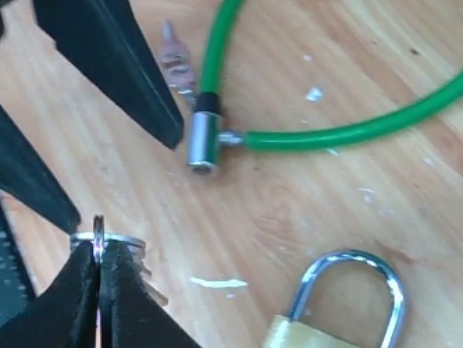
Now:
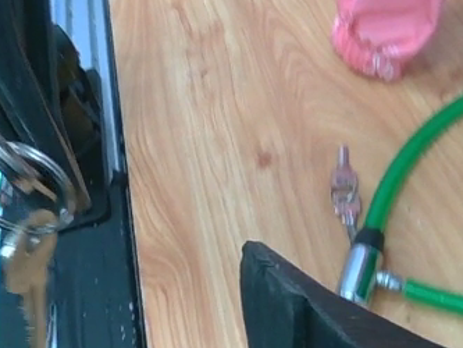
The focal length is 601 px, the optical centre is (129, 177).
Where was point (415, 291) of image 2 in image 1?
[255, 140]
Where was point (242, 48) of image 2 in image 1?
out of view
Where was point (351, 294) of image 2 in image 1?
[199, 162]
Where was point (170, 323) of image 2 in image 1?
[43, 239]
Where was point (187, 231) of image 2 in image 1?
[38, 146]
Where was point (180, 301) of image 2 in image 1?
hidden
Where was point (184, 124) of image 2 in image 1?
[9, 39]
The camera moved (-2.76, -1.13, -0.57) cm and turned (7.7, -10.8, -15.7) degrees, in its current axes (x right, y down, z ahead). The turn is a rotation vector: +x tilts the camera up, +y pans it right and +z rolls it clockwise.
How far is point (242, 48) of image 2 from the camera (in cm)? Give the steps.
Match in image 1: out of view, so can't triangulate
Estimated depth ≈ 57.2 cm
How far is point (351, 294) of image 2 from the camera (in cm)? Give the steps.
Match in image 1: (199, 162)
Lens distortion: small
Corrected for the turn = (199, 162) rotated by (-7.7, 10.8, 15.7) degrees = (308, 280)
Shift in x = 308 - 351 = -43 px
Pixels from centre = 308 - 129 = 179 px
Depth = (focal length × move right - pixels from centre × move ahead) / shift = (601 × (-2.76) - 179 × (-0.57)) / (-43) = (-1658.76 - (-102.03)) / (-43) = -1556.73 / (-43) = 36.2 cm
